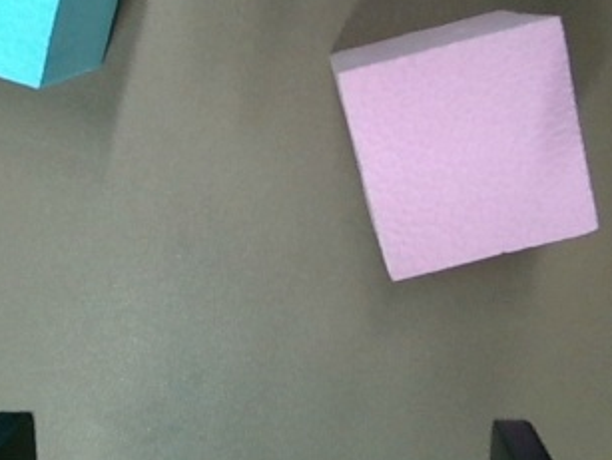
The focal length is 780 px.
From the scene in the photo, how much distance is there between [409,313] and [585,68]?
0.11 meters

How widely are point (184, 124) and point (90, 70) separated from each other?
37mm

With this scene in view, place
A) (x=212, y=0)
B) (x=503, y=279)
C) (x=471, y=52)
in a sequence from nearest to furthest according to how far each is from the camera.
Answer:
1. (x=471, y=52)
2. (x=212, y=0)
3. (x=503, y=279)

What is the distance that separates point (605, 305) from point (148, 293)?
6.56 inches

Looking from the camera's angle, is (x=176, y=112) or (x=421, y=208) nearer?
(x=421, y=208)

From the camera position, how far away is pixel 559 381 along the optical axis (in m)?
0.29

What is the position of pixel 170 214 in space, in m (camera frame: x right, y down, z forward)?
(-0.048, -0.006, 0.277)

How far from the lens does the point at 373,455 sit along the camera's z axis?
0.995 ft

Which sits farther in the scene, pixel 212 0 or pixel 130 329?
pixel 130 329

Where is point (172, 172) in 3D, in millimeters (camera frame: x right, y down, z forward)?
(-47, -21, 272)

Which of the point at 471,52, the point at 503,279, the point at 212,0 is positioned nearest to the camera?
the point at 471,52

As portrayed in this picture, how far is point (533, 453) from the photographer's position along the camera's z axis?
5.41 inches

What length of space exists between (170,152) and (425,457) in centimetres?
15.1

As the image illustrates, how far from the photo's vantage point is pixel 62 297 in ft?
0.94

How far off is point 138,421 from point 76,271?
2.49 inches

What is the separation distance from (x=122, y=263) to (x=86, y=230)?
0.02m

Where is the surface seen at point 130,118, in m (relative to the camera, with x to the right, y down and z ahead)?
(-0.061, -0.039, 0.267)

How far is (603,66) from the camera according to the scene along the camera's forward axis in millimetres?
257

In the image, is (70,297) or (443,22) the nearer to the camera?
(443,22)

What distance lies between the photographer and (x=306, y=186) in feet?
0.89

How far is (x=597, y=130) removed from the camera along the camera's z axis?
0.866 ft

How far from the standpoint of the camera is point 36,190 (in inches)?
10.84

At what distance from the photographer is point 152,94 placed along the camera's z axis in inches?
10.40
